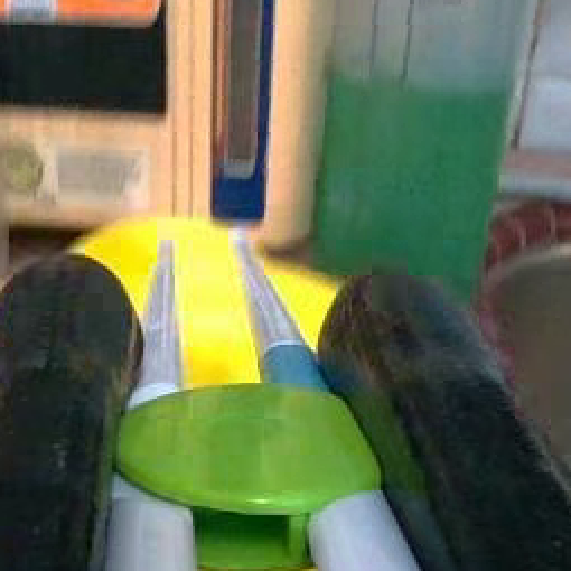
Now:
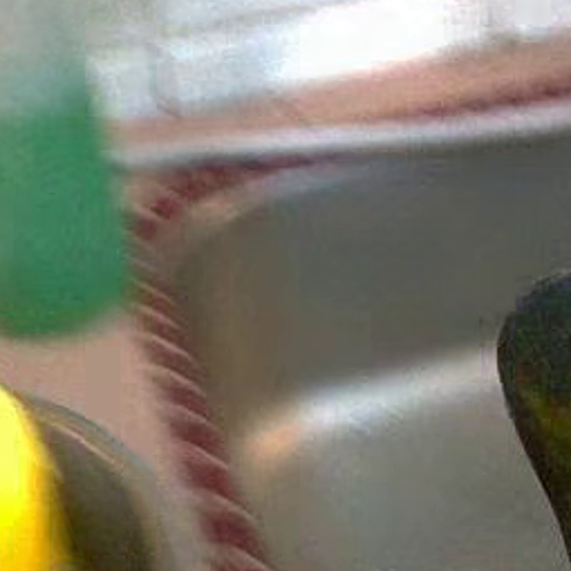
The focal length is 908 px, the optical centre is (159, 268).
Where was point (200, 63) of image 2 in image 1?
[562, 103]
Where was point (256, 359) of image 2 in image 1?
[540, 416]
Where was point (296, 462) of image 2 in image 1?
hidden
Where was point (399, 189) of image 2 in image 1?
out of view
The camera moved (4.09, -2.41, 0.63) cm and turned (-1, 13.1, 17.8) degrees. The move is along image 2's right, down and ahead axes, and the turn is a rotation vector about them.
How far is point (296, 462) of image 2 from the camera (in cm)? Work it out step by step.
Same point in image 1: hidden, so can't triangulate
Depth by eye ≈ 43.4 cm
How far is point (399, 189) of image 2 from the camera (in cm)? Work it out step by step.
Same point in image 1: out of view, so can't triangulate
Depth by eye ≈ 41.4 cm
